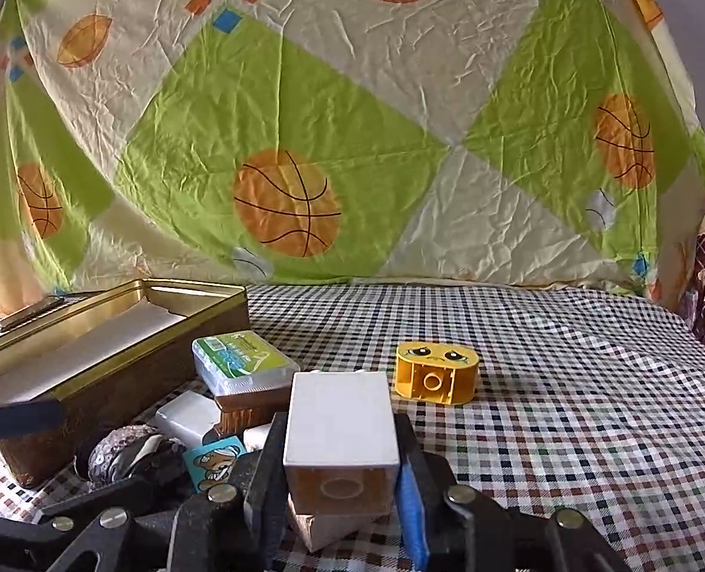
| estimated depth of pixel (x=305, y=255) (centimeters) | 53 |
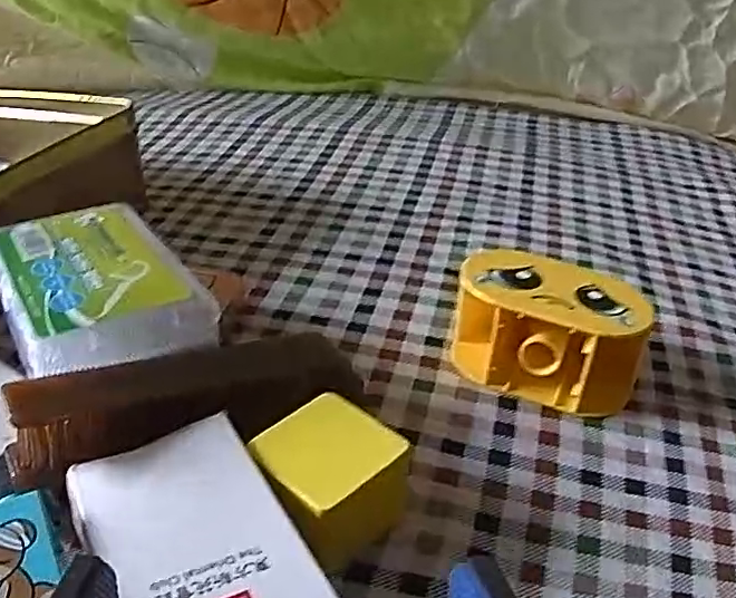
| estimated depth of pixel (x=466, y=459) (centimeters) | 18 |
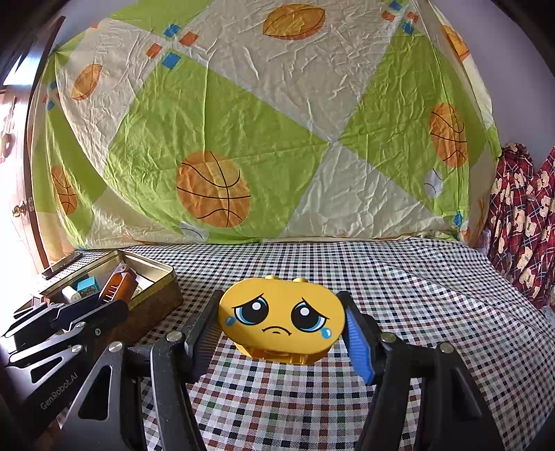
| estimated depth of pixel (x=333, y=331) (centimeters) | 9 |
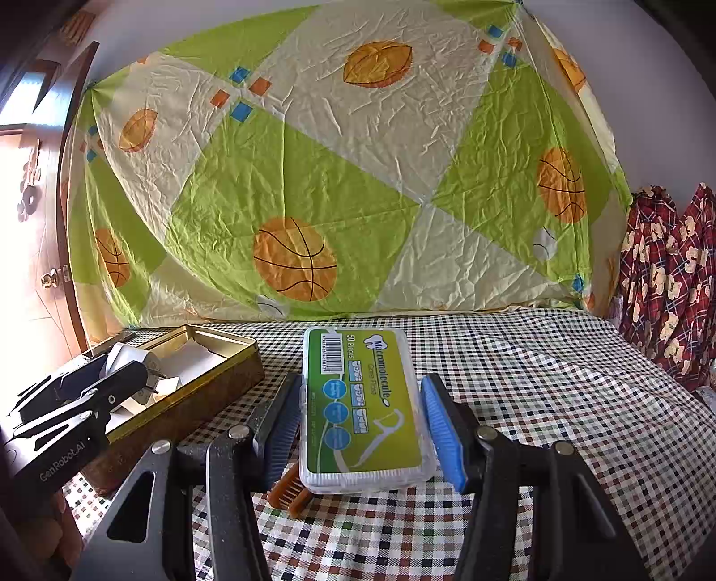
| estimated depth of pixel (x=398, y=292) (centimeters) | 49 |
